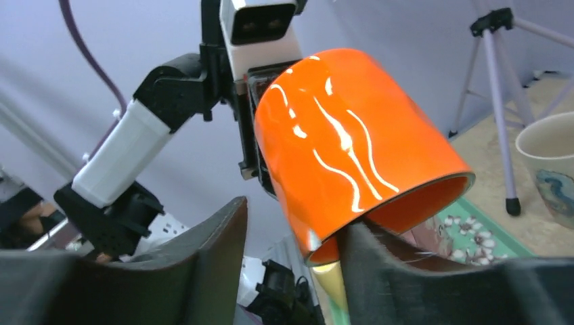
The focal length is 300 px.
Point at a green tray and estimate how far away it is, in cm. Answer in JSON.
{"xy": [501, 247], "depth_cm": 43.8}
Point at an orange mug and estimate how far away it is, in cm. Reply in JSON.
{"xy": [361, 158], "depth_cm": 11.0}
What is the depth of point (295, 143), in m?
0.127
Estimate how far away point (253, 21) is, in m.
0.193
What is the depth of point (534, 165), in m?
0.371
